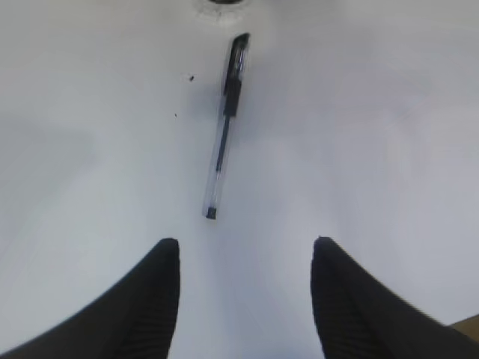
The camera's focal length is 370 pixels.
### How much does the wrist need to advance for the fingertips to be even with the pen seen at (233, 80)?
20.1 centimeters.

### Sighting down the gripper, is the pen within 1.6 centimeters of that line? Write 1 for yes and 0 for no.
0

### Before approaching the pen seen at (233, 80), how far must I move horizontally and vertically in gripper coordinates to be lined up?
Left 0.8 centimeters, up 3.2 centimeters.

